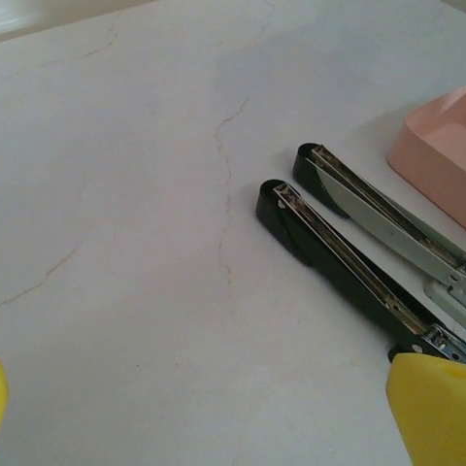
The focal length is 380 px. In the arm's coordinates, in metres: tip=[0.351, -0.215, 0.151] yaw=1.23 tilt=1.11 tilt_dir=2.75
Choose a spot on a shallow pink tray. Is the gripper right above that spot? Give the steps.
Shallow pink tray: at (459, 179)
Spot straight below the gripper: (174, 453)
Gap right in the picture: about 0.210 m
Gap up in the picture: about 0.175 m
Picture right, in the arm's axes = (cos(yaw), sin(yaw)) = (cos(1.23), sin(1.23)) = (0.334, 0.942)
Picture up, in the arm's axes = (-sin(yaw), cos(yaw)) = (-0.942, 0.334)
Move = gap right * picture right + gap up * picture up = 0.210 * (0.334, 0.942) + 0.175 * (-0.942, 0.334) = (-0.095, 0.256) m
New position = tip + move = (0.351, -0.215) + (-0.095, 0.256) = (0.256, 0.041) m
Length of the move = sqrt((-0.095)^2 + 0.256^2) = 0.273 m
Lined up (within 0.02 m)? 0.273 >= 0.02, so no
